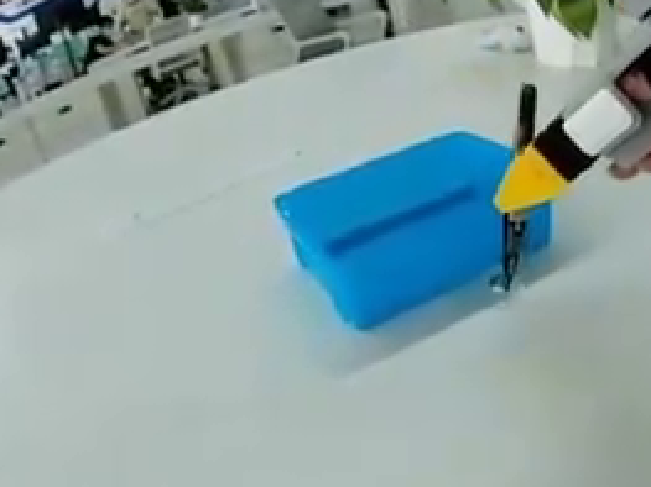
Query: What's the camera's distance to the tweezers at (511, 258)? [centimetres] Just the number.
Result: 28.1
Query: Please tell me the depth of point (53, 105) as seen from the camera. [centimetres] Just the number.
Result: 223.9
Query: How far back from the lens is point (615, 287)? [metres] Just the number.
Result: 0.286
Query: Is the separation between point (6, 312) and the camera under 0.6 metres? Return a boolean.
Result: true
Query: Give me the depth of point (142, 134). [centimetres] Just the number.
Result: 91.6
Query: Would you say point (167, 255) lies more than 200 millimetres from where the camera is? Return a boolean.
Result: true
